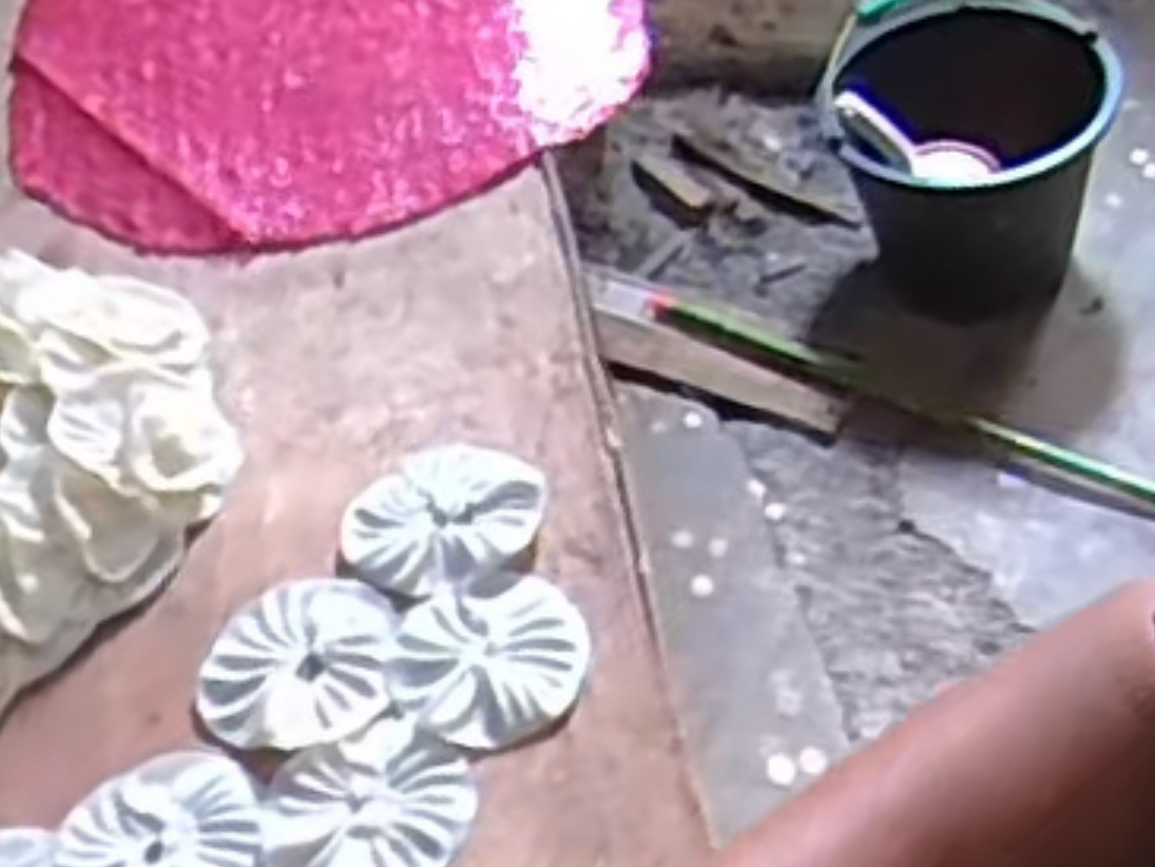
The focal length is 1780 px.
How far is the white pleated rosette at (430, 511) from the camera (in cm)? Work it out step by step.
Opposite edges: (337, 547), (549, 489)
Real size ~ 9.0 cm
Size in pixels = sqrt((549 - 337)**2 + (547 - 489)**2) = 220 px
Distance = focal length * real size / size in pixels = 1780 * 9.0 / 220 = 72.8 cm
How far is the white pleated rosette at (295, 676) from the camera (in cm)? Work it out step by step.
Opposite edges: (198, 668), (391, 667)
Real size ~ 7.5 cm
Size in pixels = sqrt((391 - 198)**2 + (668 - 667)**2) = 193 px
Distance = focal length * real size / size in pixels = 1780 * 7.5 / 193 = 69.2 cm
